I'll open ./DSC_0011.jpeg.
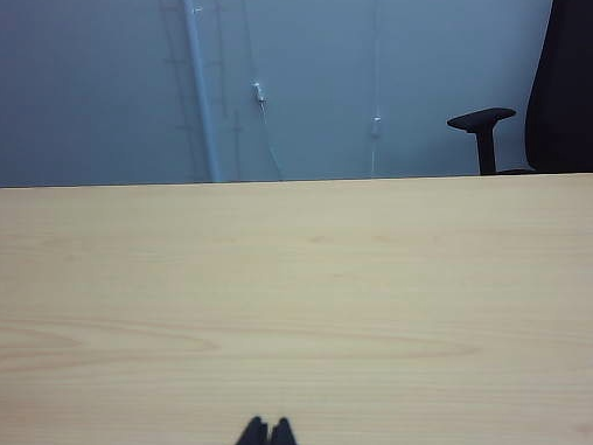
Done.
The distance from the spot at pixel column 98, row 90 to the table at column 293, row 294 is 1.73 m.
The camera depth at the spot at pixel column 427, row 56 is 1.73 m.
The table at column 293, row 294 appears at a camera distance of 0.47 m.
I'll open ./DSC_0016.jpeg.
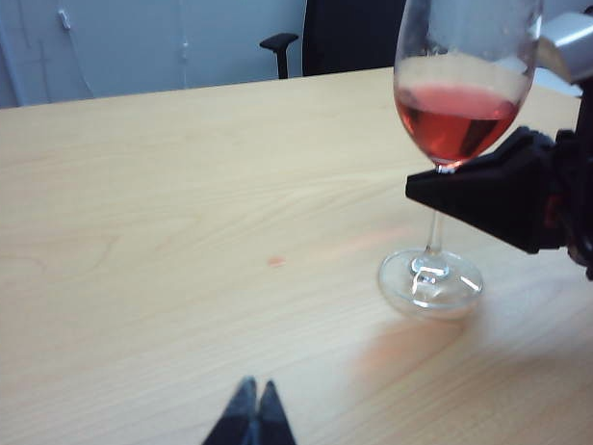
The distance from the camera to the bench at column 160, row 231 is 0.38 m.
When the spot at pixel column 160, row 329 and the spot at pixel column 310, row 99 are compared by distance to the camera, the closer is the spot at pixel column 160, row 329.
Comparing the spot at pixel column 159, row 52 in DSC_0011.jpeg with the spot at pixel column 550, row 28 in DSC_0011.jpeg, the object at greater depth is the spot at pixel column 159, row 52 in DSC_0011.jpeg.
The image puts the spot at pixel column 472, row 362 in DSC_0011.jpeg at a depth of 0.36 m.
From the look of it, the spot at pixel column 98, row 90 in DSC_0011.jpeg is 1.95 m from the camera.
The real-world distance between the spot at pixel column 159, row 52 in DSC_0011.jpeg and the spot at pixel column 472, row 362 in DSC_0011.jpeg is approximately 1.75 m.
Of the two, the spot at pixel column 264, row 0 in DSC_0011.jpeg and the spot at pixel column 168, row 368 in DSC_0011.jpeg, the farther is the spot at pixel column 264, row 0 in DSC_0011.jpeg.
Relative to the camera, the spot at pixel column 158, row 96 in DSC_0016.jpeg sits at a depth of 0.67 m.
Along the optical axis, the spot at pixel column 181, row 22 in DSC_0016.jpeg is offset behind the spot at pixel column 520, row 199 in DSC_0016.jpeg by 1.46 m.
